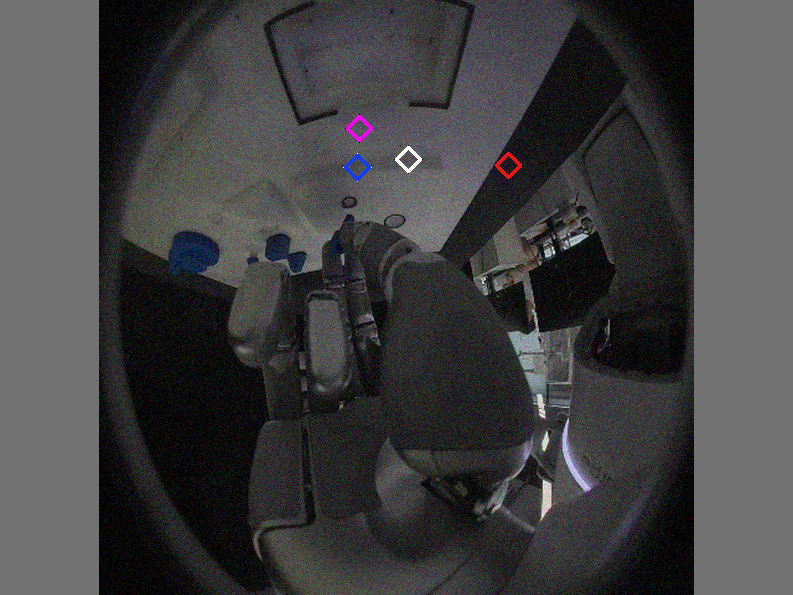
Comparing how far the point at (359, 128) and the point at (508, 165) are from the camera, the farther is the point at (508, 165).
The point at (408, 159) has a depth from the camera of 4 in.
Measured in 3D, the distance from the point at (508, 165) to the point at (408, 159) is 4 in.
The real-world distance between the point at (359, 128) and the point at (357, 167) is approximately 1 in.
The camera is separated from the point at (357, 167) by 4 in.
